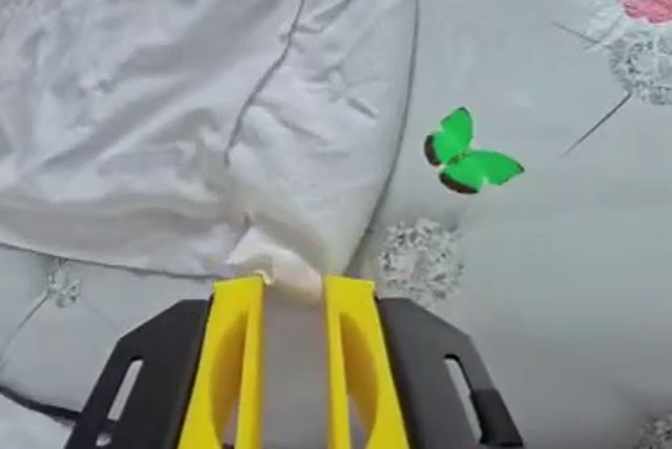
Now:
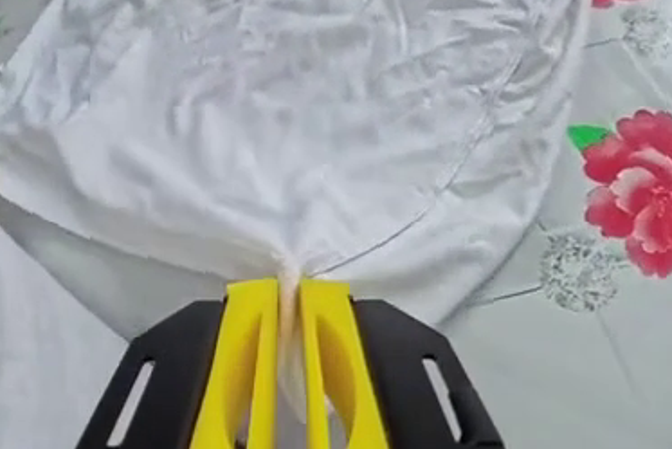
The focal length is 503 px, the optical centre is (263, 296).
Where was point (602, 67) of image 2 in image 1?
out of view
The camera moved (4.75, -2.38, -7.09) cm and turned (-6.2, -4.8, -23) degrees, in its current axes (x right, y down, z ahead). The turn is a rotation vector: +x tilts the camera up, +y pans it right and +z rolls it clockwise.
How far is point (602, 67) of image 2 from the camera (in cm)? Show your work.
Match in image 1: out of view, so can't triangulate
Estimated depth ≈ 20.8 cm
